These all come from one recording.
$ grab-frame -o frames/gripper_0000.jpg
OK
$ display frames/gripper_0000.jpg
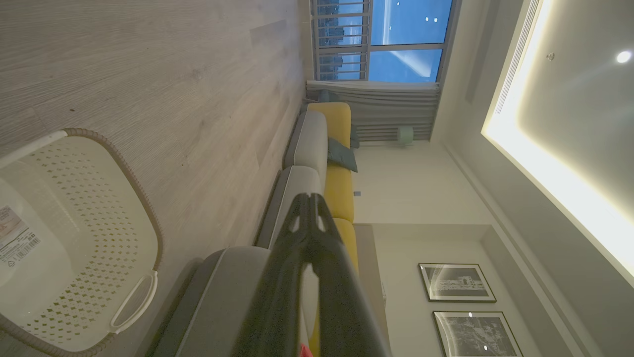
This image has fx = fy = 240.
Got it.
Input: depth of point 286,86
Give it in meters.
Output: 2.38
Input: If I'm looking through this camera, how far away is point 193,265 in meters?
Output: 0.84
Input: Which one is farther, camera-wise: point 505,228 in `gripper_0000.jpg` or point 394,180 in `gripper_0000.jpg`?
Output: point 394,180 in `gripper_0000.jpg`
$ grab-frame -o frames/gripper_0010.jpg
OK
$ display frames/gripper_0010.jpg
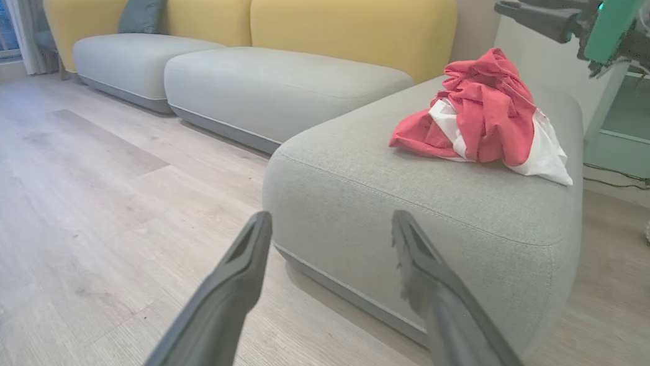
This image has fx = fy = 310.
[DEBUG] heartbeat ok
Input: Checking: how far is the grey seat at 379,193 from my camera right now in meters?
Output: 0.50
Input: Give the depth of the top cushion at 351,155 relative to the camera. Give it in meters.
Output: 0.57
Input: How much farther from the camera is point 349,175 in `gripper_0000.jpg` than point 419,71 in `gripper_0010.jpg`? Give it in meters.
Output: 1.58
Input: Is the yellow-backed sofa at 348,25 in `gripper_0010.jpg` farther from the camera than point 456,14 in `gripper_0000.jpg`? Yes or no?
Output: no
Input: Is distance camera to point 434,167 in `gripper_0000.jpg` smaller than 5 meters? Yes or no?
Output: yes
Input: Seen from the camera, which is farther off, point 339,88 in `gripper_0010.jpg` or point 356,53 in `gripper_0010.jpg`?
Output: point 356,53 in `gripper_0010.jpg`
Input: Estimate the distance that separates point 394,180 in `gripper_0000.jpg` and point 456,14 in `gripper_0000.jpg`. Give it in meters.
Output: 2.32
